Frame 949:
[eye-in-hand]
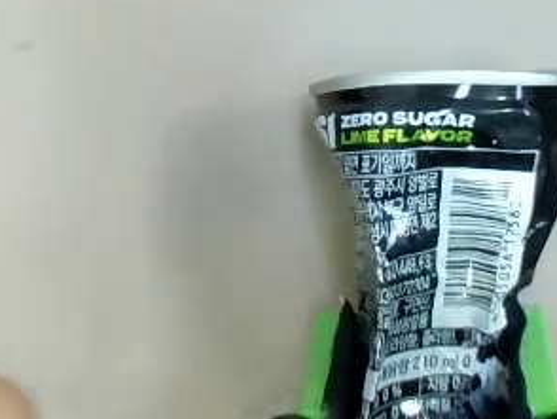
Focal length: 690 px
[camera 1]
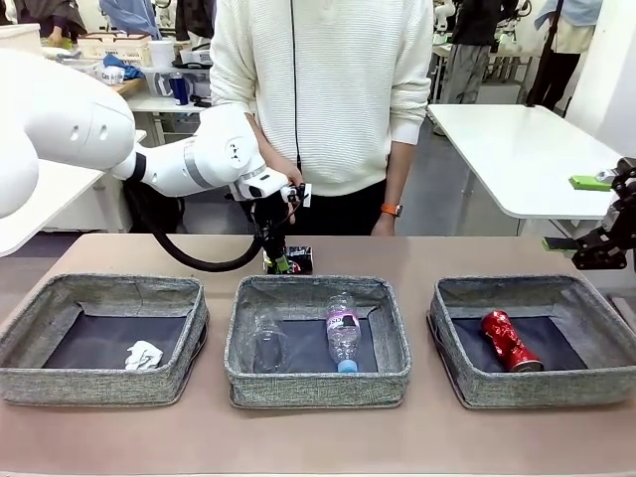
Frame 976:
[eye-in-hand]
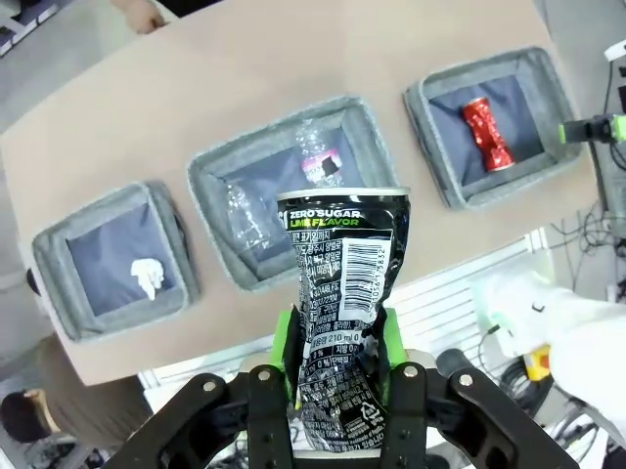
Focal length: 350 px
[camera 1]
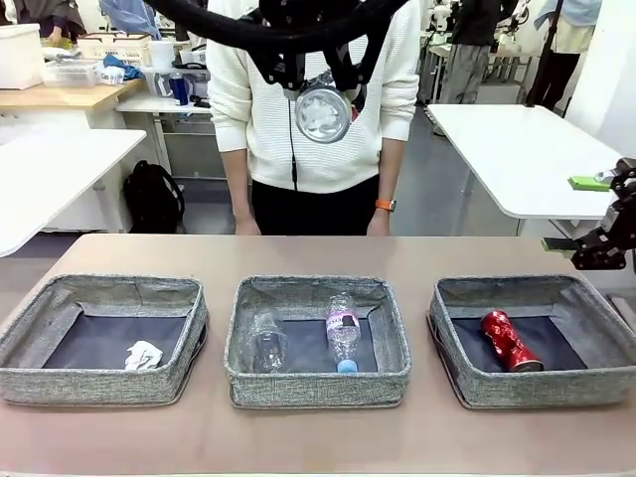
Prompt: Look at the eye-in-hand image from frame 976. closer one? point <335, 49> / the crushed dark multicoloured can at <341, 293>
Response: The crushed dark multicoloured can at <341, 293>, by the look of it.

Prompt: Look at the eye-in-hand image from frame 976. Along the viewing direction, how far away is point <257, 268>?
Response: Around 22.8 inches.

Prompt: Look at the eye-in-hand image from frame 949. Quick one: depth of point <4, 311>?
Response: Approximately 6.9 inches.

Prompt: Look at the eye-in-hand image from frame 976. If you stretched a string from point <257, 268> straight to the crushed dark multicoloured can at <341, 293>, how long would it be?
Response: I get 18.5 inches.

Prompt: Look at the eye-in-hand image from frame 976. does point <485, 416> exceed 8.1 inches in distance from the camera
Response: no

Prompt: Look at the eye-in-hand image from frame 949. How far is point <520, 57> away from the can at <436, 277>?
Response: It comes to 2.7 inches.

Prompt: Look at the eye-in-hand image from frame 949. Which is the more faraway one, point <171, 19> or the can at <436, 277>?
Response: That would be point <171, 19>.

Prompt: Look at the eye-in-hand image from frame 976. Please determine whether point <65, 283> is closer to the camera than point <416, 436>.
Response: no

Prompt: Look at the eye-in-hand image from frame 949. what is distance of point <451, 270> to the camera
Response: 4.7 inches from the camera.

